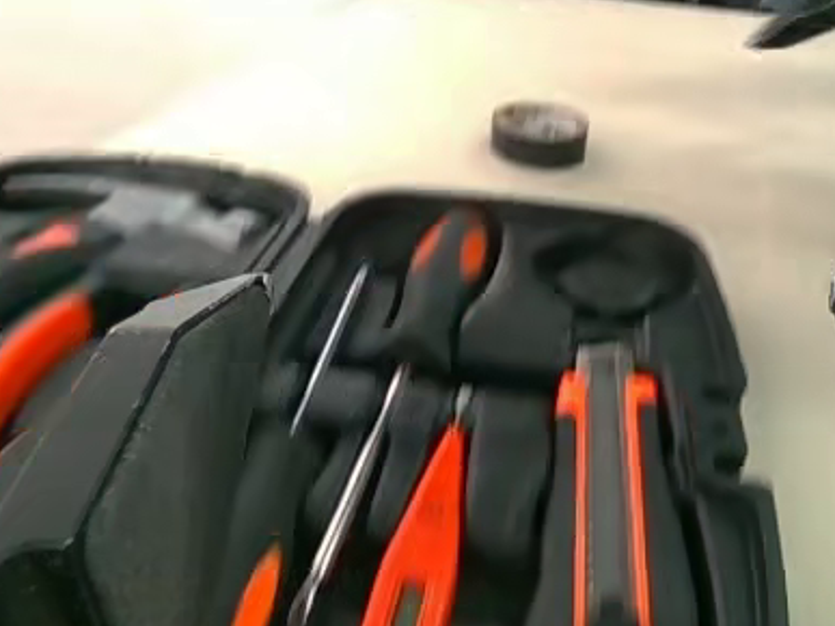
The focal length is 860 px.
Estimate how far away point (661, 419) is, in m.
0.236
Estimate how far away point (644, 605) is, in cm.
17.8
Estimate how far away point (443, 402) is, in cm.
24.6
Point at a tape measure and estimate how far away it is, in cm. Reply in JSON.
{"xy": [531, 134], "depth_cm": 44.1}
